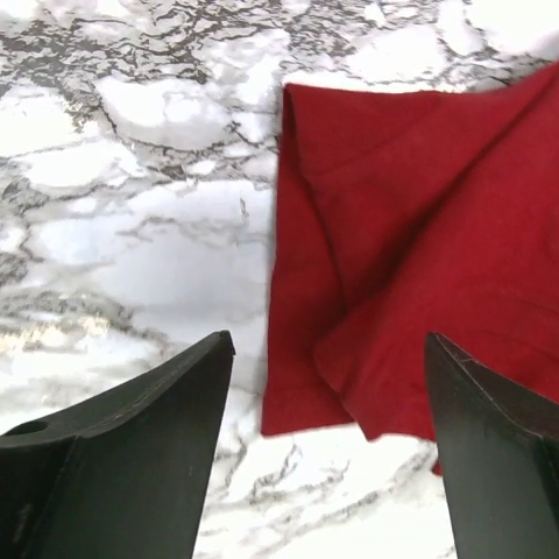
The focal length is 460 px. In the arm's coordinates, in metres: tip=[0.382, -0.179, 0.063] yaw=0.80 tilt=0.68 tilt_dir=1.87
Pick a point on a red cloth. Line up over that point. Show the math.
Red cloth: at (530, 220)
Going straight down, the gripper lands at: (291, 303)
Error right in the image ≈ 0.100 m
Error up in the image ≈ 0.032 m
Image right, in the arm's axes = (cos(yaw), sin(yaw)) = (cos(0.80), sin(0.80)) = (0.697, 0.717)
Image up, in the arm's axes = (-sin(yaw), cos(yaw)) = (-0.717, 0.697)
Move = error right × image right + error up × image up = 0.100 × (0.697, 0.717) + 0.032 × (-0.717, 0.697) = (0.047, 0.094) m
Goal = tip + move = (0.382, -0.179) + (0.047, 0.094) = (0.429, -0.085) m
Length of the move = √(0.047² + 0.094²) = 0.105 m
Lined up before the move (within 0.02 m)? 0.105 ≥ 0.02, so no
